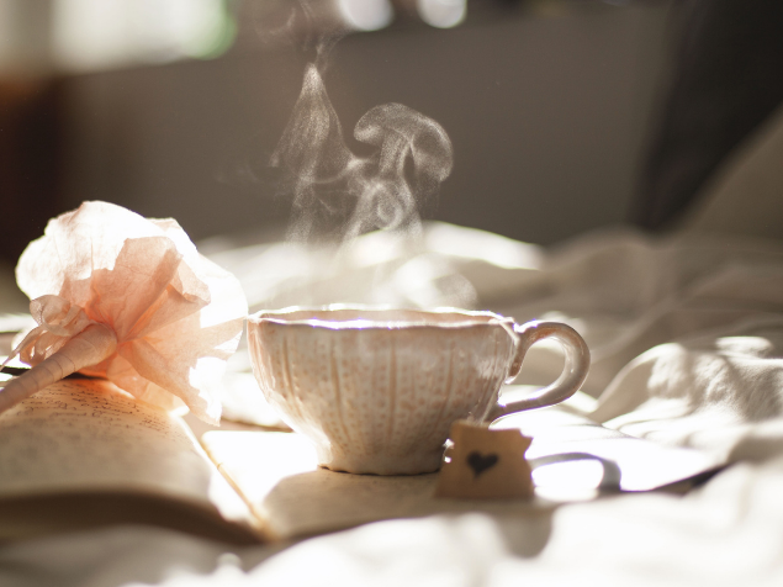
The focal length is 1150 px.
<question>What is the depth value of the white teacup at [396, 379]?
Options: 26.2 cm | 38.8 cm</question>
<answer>38.8 cm</answer>
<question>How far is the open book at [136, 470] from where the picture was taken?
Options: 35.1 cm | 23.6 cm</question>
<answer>35.1 cm</answer>
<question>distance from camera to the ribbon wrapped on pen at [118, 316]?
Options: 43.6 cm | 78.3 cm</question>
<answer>43.6 cm</answer>
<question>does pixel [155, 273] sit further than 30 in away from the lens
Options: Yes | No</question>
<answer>No</answer>
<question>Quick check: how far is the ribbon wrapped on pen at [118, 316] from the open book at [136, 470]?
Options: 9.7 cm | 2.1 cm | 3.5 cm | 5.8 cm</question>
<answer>9.7 cm</answer>
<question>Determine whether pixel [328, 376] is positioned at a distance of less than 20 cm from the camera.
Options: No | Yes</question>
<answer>No</answer>
